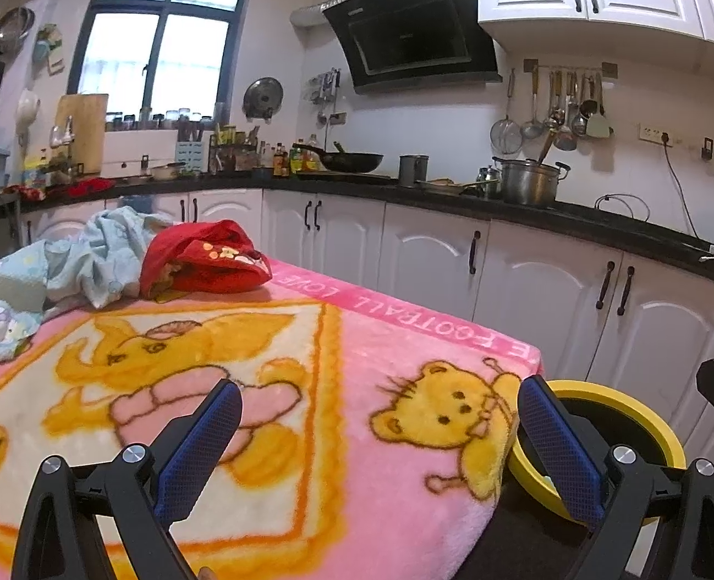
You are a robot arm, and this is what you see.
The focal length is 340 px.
Ranking pixel (468,174) and pixel (530,232) by distance from the camera, which comes out farther?
Answer: pixel (468,174)
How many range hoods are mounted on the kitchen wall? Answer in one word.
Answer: One
Guess how far the bin seen at (646,426) is from the lens. Report lengths in cm.
Answer: 32.5 cm
Which lies at a shorter distance from the camera: the red cloth seen at (206,264) or pixel (638,418)?
Answer: pixel (638,418)
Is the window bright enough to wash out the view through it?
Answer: Yes, the window is so bright that nothing outside can be made out clearly.
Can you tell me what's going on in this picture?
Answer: Two dark gripper fingers with blue pads reach toward a table covered by a pink cartoon-animal blanket with some crumpled cloths on it, in a kitchen with white cabinets and a dark countertop.
What's the camera's distance to pixel (421,269)? Report lengths in cm.
Answer: 110.3 cm
